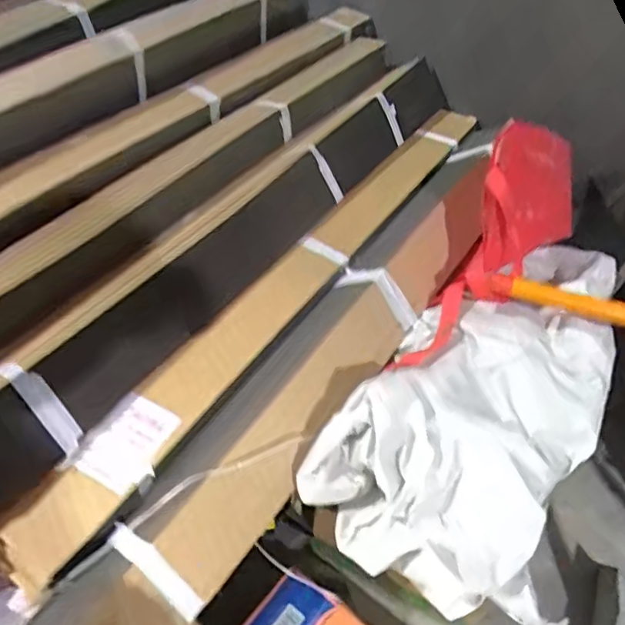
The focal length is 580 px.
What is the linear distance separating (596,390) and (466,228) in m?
0.300

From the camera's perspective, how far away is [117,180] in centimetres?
76.4

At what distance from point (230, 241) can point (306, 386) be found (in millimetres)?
240

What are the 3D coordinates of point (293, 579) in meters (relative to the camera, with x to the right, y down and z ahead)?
(-0.023, 0.328, 0.709)

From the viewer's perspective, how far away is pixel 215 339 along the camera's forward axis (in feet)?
2.375

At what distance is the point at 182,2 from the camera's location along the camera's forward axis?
0.807 meters

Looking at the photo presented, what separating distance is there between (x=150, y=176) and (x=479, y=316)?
48.3 cm

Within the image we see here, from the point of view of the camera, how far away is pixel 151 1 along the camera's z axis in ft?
2.499

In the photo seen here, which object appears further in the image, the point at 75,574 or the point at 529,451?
the point at 529,451

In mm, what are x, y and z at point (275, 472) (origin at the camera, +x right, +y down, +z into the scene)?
(-39, 172, 621)

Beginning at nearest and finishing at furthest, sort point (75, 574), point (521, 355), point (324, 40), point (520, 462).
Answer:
point (75, 574) → point (520, 462) → point (521, 355) → point (324, 40)

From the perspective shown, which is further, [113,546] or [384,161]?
[384,161]

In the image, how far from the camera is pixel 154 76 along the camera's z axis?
2.608 ft

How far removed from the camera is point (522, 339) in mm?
758

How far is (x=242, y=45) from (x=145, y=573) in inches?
30.00

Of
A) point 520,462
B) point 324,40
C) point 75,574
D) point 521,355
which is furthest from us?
point 324,40

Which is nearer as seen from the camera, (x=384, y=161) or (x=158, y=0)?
(x=158, y=0)

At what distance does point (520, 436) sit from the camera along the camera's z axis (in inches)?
26.38

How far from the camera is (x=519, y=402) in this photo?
0.704 meters

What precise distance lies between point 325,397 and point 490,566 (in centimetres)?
25.4

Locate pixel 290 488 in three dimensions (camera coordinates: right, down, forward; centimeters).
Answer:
(-2.4, 19.1, 62.8)

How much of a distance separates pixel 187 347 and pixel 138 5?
17.22 inches

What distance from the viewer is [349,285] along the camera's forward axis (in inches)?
31.56
